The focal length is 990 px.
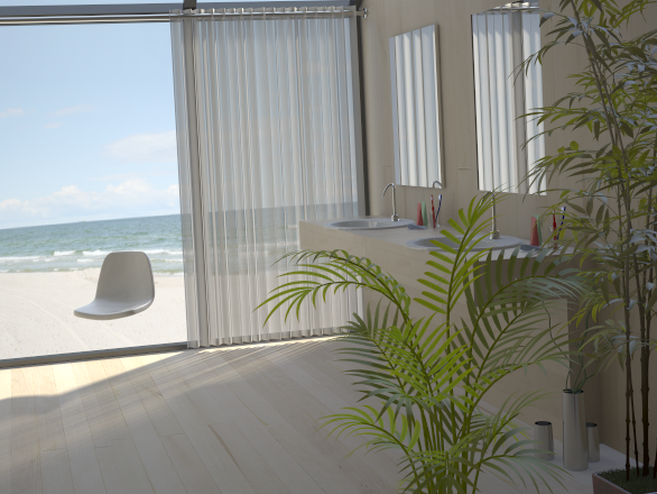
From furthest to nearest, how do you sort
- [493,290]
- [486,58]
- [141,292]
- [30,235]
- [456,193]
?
[30,235]
[141,292]
[456,193]
[486,58]
[493,290]

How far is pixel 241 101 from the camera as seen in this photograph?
610cm

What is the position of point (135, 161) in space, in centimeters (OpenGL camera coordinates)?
(-316, 140, -1602)

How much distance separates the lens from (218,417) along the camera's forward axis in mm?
4686

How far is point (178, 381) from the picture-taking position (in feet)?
17.8

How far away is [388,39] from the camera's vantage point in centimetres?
594

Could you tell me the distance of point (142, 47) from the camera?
15861 mm

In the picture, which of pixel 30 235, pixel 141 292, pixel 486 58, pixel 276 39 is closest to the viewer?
pixel 486 58

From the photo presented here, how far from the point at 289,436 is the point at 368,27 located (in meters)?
2.93

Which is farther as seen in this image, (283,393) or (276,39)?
(276,39)

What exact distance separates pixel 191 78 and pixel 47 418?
227 cm

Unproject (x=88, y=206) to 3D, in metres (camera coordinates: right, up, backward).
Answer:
(-3.92, 0.66, -15.93)

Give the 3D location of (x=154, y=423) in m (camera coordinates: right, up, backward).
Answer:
(-0.81, -0.82, -4.61)

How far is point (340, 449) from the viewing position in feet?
13.6

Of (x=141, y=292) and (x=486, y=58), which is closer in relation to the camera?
(x=486, y=58)

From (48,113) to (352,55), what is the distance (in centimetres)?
1050

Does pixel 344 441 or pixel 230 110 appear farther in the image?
pixel 230 110

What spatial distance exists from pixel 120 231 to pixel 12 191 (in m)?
1.84

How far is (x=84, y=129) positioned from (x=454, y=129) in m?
11.6

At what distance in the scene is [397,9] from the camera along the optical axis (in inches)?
227

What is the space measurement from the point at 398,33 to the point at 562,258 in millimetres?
3289

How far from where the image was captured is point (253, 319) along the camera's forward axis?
6.24 metres

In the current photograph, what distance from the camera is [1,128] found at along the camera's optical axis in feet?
50.6
